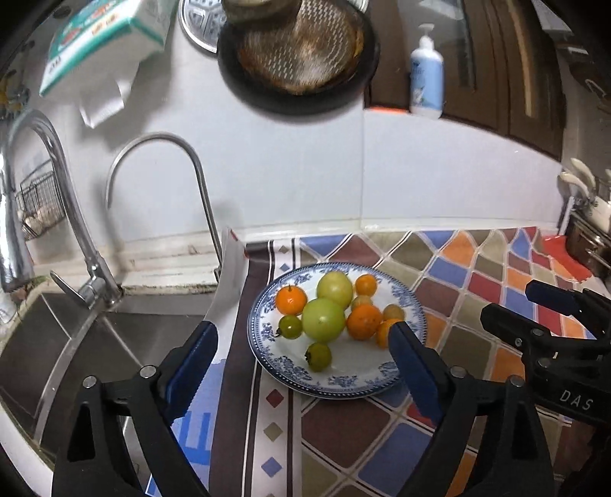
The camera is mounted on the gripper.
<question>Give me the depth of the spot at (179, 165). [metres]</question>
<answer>0.327</answer>
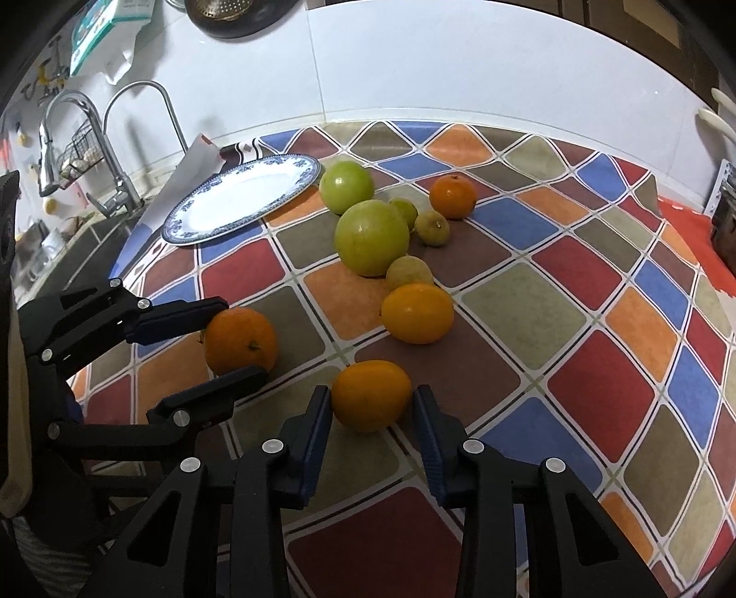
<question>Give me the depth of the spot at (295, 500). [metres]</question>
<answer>0.063</answer>
